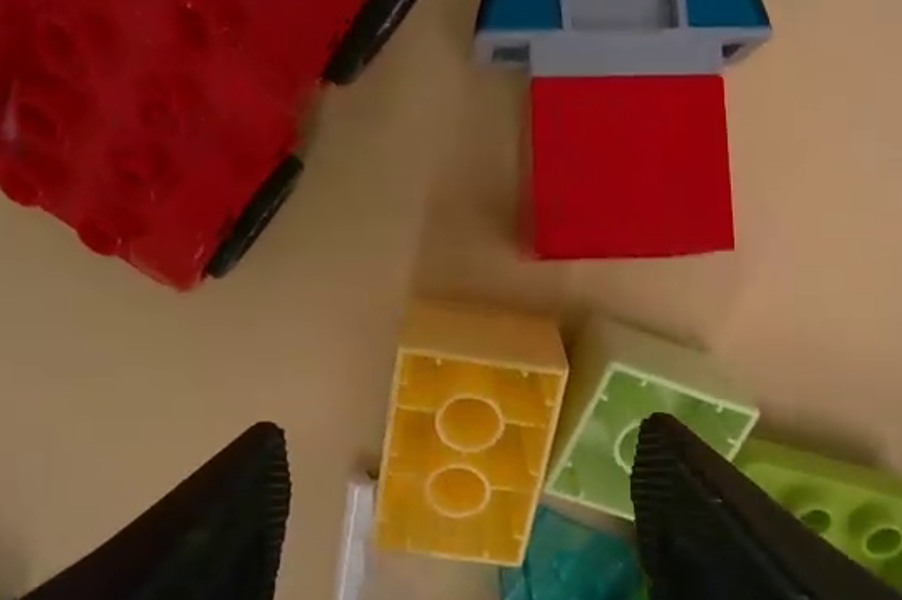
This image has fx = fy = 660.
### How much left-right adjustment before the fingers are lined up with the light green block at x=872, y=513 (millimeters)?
right 87mm

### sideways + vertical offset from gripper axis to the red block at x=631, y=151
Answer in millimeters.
right 28mm, up 35mm

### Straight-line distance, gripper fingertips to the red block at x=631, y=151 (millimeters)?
55mm

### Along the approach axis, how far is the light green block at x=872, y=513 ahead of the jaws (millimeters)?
26mm

